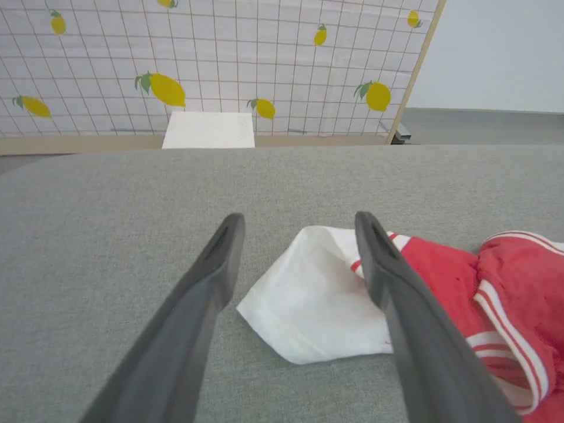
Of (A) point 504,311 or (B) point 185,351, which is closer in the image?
(B) point 185,351

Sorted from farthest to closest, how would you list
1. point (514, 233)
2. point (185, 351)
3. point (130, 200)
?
point (130, 200) → point (514, 233) → point (185, 351)

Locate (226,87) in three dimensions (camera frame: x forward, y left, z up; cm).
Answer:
(75.4, 14.8, 33.1)

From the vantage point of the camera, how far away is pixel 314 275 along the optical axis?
0.654ft

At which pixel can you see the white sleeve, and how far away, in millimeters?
(312, 294), 191 millimeters

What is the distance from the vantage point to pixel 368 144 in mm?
955

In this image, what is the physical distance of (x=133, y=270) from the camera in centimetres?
21.9

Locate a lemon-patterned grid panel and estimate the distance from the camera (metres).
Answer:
(177, 64), 0.693 metres

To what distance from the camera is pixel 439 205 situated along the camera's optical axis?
29.0 cm

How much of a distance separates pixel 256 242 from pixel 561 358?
8.40 inches

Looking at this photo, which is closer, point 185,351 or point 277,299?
point 185,351

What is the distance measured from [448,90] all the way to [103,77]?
114.2 cm

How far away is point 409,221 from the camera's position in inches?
10.62

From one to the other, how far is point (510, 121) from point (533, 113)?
11.7cm

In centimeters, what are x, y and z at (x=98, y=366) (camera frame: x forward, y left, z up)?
(17.5, 11.2, -9.5)

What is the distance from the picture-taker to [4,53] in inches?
24.34

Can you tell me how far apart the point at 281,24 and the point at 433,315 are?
75.6 centimetres

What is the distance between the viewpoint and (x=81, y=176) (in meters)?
0.296

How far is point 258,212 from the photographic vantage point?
26.6 centimetres
